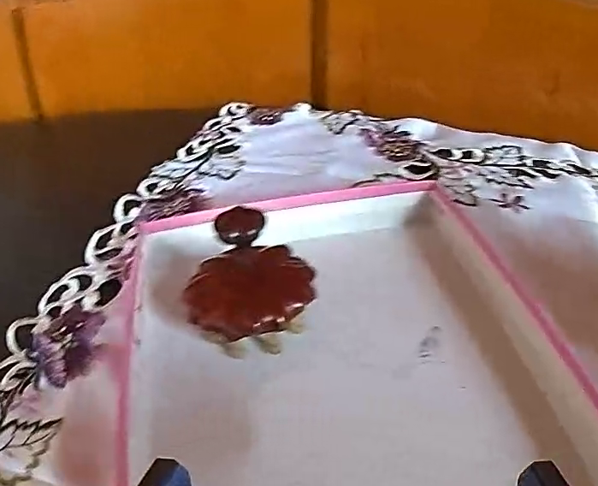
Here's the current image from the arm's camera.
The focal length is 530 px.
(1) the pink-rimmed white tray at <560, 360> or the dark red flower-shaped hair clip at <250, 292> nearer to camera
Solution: The pink-rimmed white tray
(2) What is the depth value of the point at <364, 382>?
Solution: 230 millimetres
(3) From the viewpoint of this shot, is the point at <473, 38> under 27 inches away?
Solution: Yes
